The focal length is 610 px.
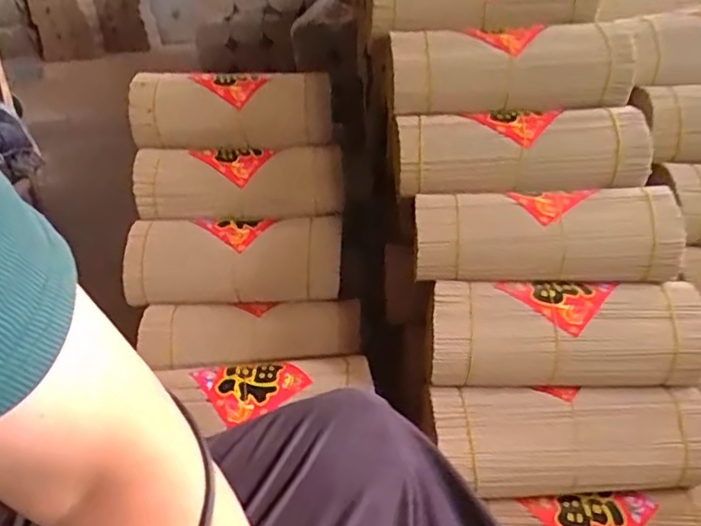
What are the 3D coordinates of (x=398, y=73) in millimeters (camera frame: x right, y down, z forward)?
(66, -259, 839)

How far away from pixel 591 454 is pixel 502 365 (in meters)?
0.135

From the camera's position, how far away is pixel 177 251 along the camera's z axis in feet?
3.041

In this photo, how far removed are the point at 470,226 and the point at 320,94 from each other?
15.52 inches

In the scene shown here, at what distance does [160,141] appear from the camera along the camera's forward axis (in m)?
0.972

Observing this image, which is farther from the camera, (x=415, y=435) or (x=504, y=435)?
(x=504, y=435)

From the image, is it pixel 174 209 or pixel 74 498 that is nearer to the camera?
pixel 74 498

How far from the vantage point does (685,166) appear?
89.7 centimetres

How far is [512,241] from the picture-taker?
0.755m

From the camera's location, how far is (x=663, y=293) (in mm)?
753

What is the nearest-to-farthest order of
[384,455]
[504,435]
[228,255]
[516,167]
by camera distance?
[384,455] < [504,435] < [516,167] < [228,255]

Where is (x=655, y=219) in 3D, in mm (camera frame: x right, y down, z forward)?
(376, -53, 754)

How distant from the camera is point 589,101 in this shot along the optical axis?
89.1cm

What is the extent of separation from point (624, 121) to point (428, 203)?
0.930 ft

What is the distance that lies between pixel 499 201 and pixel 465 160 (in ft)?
0.255

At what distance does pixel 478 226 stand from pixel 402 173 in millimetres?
129

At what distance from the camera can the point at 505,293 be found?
756 millimetres

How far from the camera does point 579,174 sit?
32.54 inches

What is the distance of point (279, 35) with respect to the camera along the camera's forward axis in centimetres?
225.1

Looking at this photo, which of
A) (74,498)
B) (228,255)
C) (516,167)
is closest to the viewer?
(74,498)

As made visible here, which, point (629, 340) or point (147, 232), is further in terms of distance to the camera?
point (147, 232)

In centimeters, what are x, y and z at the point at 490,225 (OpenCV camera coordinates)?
(17.4, -4.6, 76.0)

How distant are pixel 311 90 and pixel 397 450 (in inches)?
28.75
